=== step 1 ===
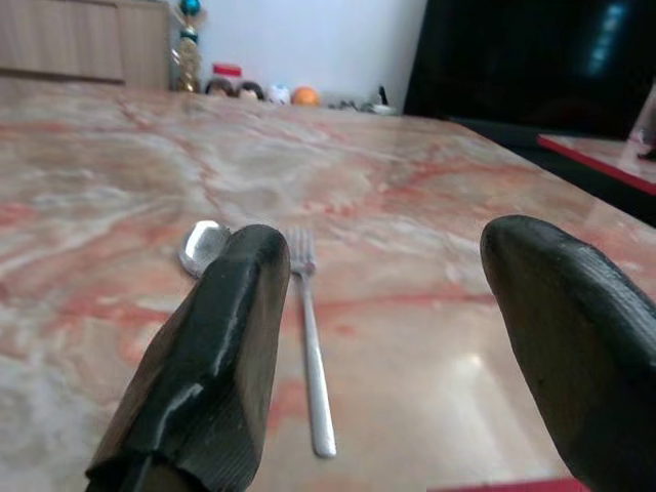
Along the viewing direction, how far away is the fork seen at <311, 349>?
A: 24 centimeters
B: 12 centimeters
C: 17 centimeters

A: 24 centimeters

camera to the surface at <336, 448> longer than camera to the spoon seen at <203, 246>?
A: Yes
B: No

B: No

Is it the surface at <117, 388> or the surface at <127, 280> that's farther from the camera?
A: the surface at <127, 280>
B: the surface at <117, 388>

A: the surface at <127, 280>

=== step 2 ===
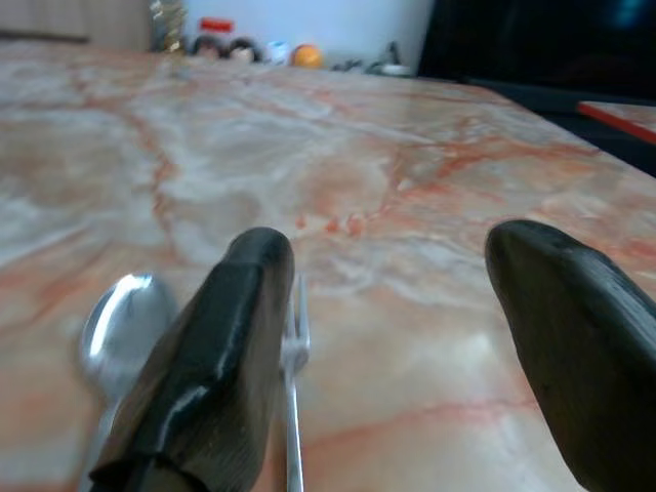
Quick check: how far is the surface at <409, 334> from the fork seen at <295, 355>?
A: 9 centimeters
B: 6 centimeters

B: 6 centimeters

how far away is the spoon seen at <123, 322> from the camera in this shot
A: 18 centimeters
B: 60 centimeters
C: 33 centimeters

A: 18 centimeters

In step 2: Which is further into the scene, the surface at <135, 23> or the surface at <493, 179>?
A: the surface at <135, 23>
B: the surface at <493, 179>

A: the surface at <135, 23>

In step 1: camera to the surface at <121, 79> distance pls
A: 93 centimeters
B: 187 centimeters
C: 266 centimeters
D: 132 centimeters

A: 93 centimeters

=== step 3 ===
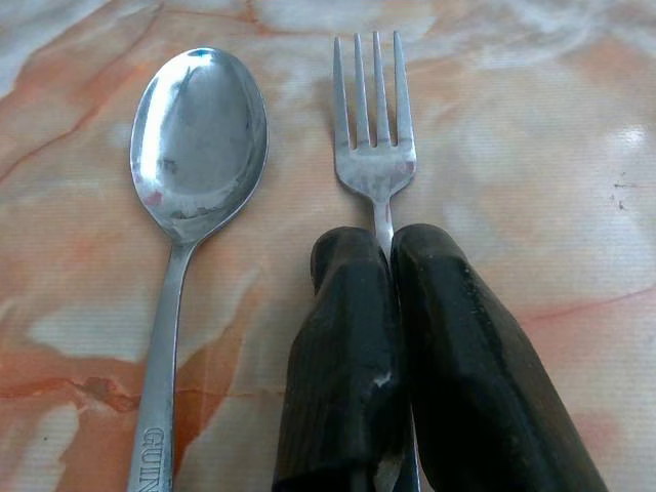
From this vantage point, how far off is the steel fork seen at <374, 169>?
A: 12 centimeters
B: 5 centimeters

A: 12 centimeters

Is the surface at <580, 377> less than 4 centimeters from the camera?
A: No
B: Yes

A: No

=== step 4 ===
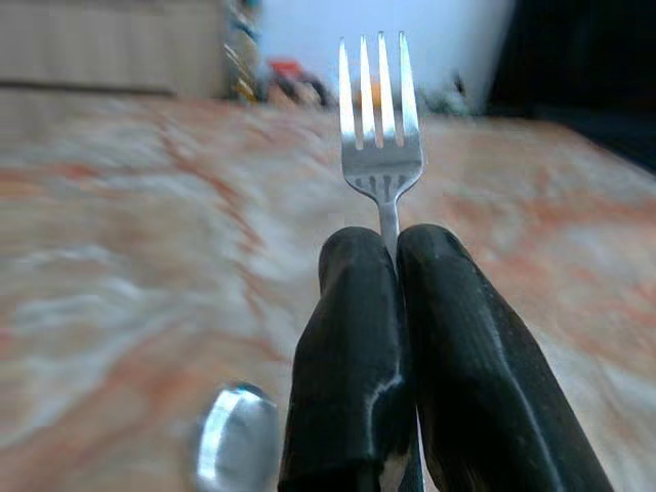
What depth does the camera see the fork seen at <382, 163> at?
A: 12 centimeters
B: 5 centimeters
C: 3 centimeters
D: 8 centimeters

A: 12 centimeters

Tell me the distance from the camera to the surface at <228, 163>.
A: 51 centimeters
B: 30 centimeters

A: 51 centimeters

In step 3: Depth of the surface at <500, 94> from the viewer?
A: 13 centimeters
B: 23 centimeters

A: 13 centimeters

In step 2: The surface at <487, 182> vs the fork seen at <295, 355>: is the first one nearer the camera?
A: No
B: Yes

A: No

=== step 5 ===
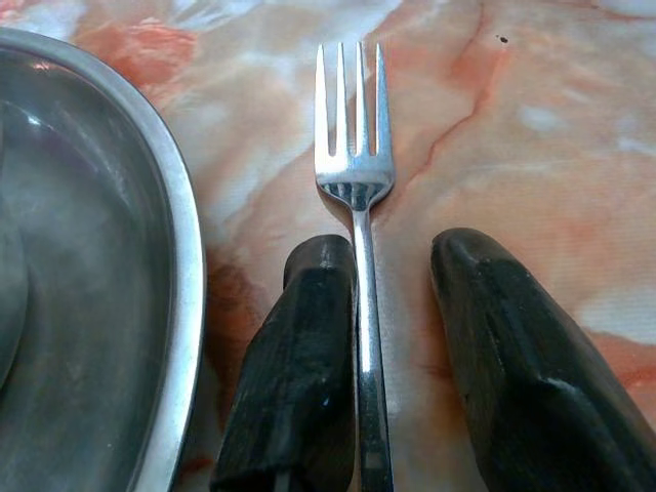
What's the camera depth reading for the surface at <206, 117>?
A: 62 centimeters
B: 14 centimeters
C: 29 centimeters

B: 14 centimeters

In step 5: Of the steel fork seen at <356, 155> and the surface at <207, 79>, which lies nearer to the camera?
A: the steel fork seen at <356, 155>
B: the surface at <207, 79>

A: the steel fork seen at <356, 155>

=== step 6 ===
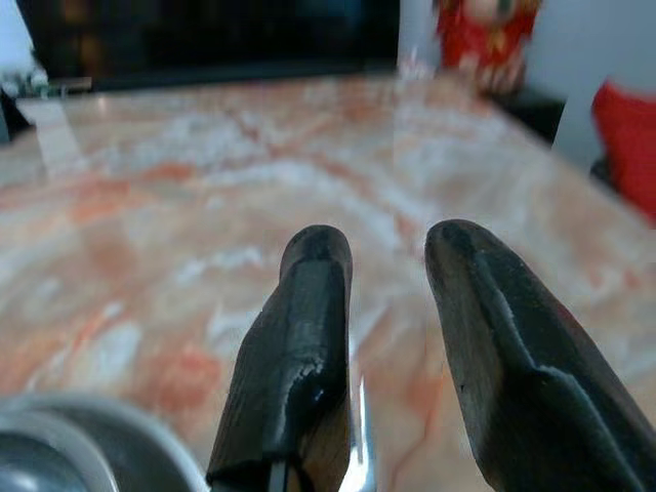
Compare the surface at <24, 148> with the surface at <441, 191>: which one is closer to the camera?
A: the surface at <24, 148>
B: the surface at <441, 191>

B: the surface at <441, 191>

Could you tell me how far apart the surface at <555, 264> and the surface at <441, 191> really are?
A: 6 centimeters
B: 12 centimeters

B: 12 centimeters

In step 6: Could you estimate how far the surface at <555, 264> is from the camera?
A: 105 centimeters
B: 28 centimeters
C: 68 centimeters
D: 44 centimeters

B: 28 centimeters

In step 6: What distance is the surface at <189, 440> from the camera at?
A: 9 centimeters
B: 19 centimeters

B: 19 centimeters

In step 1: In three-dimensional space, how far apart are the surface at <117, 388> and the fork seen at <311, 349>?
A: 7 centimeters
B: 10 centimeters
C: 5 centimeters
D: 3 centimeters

B: 10 centimeters

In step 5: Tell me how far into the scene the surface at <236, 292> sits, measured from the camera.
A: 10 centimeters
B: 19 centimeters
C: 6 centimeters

A: 10 centimeters

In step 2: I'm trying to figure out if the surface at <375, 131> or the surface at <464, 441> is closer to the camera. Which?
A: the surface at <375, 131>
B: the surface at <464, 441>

B: the surface at <464, 441>

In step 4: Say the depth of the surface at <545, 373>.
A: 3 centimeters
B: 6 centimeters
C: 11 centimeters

B: 6 centimeters

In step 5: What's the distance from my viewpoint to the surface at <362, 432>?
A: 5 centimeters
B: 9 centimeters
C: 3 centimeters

B: 9 centimeters

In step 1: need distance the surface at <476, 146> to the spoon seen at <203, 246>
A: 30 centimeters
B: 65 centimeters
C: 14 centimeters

B: 65 centimeters

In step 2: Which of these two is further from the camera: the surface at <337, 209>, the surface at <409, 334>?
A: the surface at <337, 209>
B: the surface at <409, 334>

A: the surface at <337, 209>

